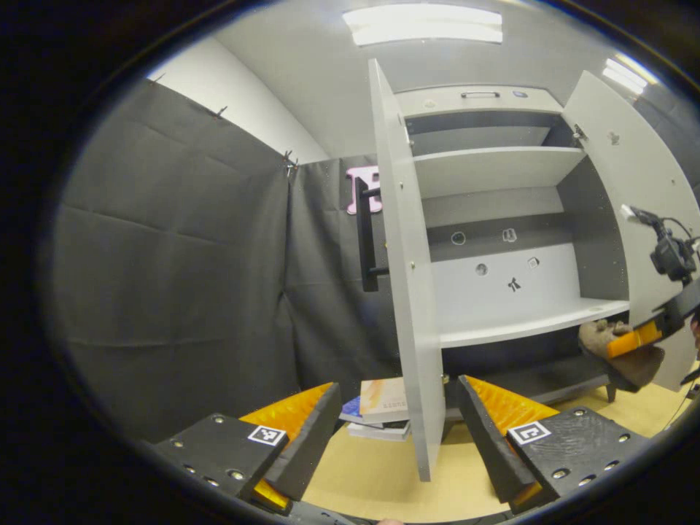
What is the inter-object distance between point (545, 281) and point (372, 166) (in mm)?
1171

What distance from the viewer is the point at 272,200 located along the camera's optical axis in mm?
1259

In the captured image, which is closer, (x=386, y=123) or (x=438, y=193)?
(x=386, y=123)

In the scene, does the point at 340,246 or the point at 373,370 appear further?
the point at 340,246

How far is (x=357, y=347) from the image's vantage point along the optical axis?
1.044 m

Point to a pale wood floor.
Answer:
[376, 474]

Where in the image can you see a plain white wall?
(231, 103)

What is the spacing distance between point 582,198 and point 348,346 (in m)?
1.164

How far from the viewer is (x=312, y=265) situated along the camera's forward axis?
1183 millimetres

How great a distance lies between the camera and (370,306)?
42.02 inches

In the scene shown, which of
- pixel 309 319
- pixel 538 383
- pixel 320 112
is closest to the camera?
pixel 538 383

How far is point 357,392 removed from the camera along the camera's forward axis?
0.996 m

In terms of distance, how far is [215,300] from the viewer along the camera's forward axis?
0.784 meters

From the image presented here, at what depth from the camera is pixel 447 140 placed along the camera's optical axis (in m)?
0.617

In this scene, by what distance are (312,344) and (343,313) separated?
0.249m

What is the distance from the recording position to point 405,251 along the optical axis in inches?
7.72

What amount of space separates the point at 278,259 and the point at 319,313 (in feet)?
1.223

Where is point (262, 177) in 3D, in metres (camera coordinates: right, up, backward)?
(-0.540, 0.561, -1.235)

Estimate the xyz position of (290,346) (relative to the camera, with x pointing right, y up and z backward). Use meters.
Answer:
(-0.295, -0.444, -1.017)
